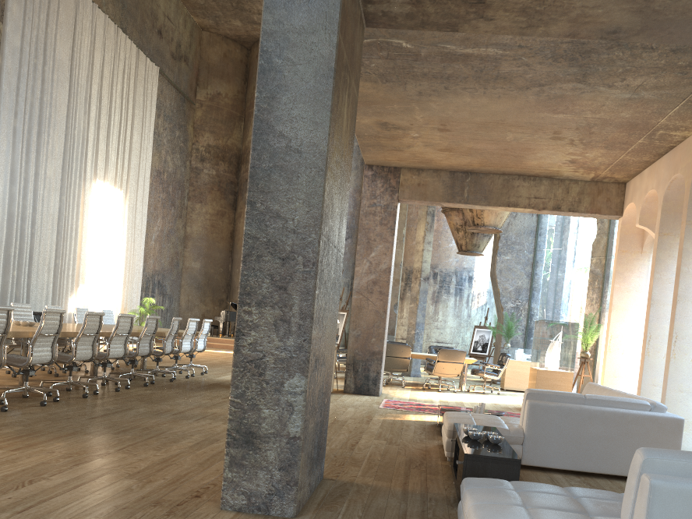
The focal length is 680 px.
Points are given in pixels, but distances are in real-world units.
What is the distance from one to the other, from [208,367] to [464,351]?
5357 millimetres

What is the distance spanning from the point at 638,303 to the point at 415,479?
7.43m

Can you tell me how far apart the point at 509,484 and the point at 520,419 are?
2.72 m

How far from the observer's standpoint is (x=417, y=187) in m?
11.7

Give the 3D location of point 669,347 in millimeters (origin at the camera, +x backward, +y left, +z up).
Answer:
(-8281, -3978, -1079)

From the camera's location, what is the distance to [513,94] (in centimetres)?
790

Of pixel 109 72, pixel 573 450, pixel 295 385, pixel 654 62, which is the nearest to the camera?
pixel 295 385

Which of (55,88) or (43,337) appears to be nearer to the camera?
(43,337)

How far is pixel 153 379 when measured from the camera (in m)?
10.1

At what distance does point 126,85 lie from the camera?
2056 centimetres

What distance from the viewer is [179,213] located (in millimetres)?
25601

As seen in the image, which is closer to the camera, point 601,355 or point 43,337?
point 43,337

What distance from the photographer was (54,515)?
3.45 m

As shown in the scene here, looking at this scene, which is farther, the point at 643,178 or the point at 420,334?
the point at 420,334

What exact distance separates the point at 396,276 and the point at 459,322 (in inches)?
277

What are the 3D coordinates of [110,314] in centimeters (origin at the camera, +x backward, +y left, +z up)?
(-1287, 441, -104)

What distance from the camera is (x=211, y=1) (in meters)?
24.6

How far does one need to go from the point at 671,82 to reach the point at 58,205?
14.4 meters

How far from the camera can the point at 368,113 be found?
9.08 meters

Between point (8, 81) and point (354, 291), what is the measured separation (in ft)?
29.5

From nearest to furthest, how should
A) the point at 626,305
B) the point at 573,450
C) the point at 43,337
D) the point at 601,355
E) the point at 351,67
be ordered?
1. the point at 351,67
2. the point at 573,450
3. the point at 43,337
4. the point at 626,305
5. the point at 601,355

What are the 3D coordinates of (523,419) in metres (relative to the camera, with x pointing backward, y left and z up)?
(-6.09, -1.62, -1.45)

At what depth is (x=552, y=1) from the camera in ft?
14.9
